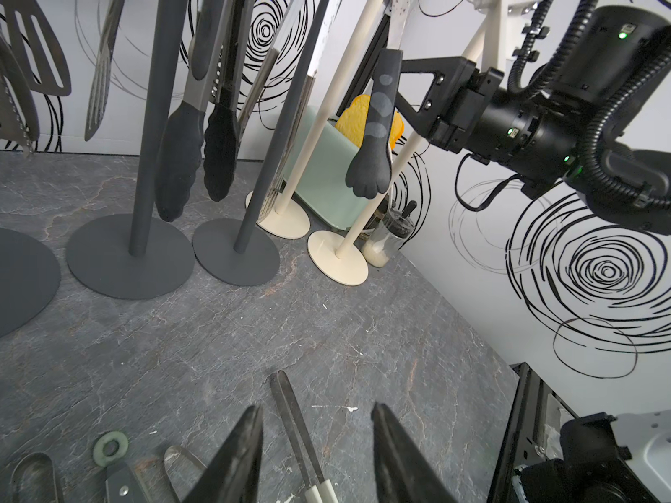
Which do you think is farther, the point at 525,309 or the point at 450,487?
the point at 525,309

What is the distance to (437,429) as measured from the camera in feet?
1.370

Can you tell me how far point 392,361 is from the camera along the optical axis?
0.463 m

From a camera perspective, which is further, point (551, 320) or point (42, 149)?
point (551, 320)

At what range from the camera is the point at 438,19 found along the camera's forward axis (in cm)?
65.0

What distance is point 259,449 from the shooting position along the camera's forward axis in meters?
0.087

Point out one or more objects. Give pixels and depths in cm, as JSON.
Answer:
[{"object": "small jar", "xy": [388, 235], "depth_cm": 58.6}]

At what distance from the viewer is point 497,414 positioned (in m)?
0.506

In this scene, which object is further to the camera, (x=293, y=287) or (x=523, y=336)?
(x=523, y=336)

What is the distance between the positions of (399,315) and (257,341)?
0.977 feet

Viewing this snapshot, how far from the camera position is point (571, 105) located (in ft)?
0.875

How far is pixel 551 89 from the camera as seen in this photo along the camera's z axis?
0.268 meters

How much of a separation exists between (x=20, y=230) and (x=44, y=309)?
0.364 feet

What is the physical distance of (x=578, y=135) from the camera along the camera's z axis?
0.272 m

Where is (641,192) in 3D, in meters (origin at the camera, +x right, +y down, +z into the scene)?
(0.243, -0.044, 0.244)

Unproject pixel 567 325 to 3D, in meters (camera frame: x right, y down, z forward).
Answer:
(0.472, 0.143, 0.611)

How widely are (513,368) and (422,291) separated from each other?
264 millimetres

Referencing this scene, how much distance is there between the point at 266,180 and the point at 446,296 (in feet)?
1.857
